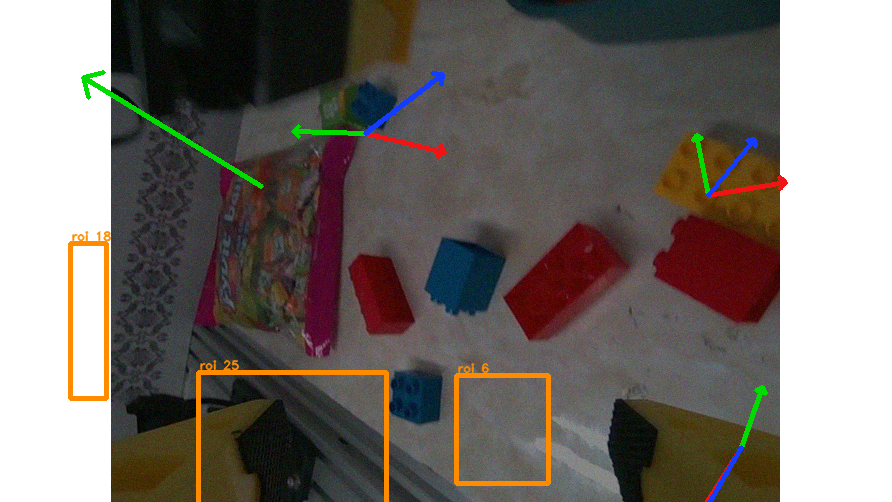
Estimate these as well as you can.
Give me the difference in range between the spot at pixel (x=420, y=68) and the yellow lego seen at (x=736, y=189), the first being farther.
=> 7.7 inches.
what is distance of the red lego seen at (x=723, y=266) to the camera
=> 7.2 inches.
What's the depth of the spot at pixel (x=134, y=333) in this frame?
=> 26.9 inches.
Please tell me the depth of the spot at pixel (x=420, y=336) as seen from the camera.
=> 13.9 inches.
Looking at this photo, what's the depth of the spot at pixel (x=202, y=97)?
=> 6.2 inches.
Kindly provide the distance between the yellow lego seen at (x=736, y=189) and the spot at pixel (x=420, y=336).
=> 9.1 inches.
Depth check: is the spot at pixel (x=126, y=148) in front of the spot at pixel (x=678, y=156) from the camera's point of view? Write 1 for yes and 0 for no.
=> 0
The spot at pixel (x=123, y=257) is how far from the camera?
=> 26.0 inches.
